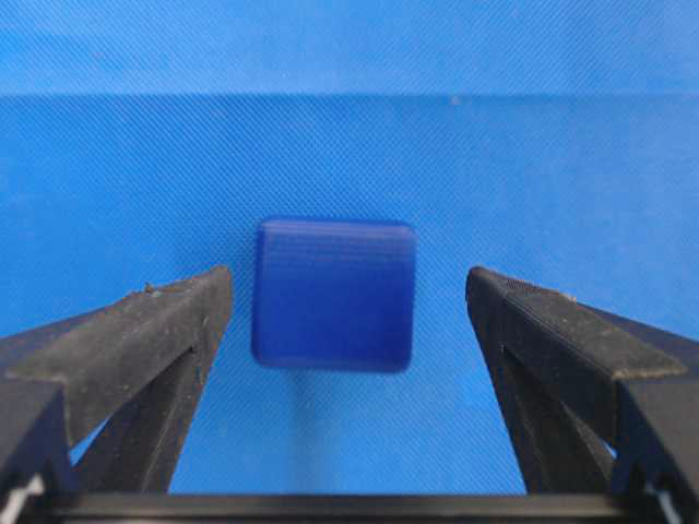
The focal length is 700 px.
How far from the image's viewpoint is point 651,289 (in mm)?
216

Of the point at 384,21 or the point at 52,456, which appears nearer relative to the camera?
the point at 52,456

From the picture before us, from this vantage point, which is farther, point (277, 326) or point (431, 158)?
point (431, 158)

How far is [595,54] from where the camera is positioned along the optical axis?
215 mm

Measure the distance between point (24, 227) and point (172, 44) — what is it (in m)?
0.073

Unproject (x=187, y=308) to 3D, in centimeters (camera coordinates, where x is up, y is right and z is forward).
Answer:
(-1.0, -2.9, 13.4)

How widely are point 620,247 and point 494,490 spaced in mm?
86

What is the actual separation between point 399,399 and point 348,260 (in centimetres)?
6.4

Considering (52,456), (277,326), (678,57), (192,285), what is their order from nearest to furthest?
(52,456), (192,285), (277,326), (678,57)

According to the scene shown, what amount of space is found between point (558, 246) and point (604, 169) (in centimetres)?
2.8

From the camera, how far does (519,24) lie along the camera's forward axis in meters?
0.215

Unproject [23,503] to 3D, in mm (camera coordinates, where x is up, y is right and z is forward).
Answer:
(-30, -39, 85)

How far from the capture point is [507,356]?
0.460 ft

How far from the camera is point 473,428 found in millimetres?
217

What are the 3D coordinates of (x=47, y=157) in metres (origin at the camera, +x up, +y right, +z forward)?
(0.031, -0.091, 0.216)

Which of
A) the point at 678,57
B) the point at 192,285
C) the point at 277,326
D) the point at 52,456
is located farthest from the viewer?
the point at 678,57

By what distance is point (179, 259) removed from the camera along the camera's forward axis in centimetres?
21.7

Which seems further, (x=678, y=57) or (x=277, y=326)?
(x=678, y=57)

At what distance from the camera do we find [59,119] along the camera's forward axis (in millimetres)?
216

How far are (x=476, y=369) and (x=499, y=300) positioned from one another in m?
0.083

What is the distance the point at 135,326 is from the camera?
0.117 m

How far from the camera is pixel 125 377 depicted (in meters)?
0.107

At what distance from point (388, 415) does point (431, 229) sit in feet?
0.195
